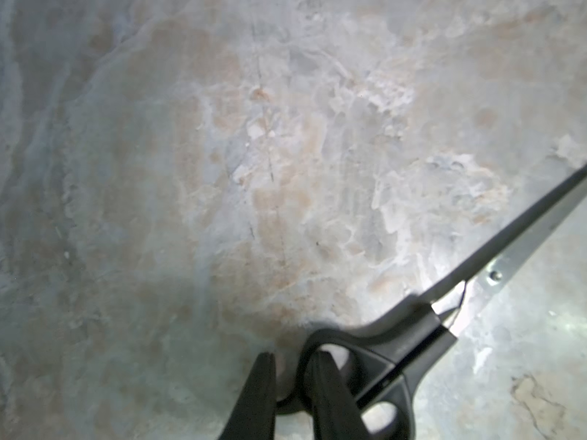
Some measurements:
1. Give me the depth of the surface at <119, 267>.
9.8 cm.
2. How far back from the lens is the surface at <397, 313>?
9.8 cm.
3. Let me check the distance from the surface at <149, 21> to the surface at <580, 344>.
20.4 cm.
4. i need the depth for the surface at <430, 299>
9.7 cm.
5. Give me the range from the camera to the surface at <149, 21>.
9.3 cm.
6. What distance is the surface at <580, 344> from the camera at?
9.7 cm.
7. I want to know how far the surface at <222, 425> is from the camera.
10.0 cm.
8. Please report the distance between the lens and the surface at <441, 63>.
9.4 cm.
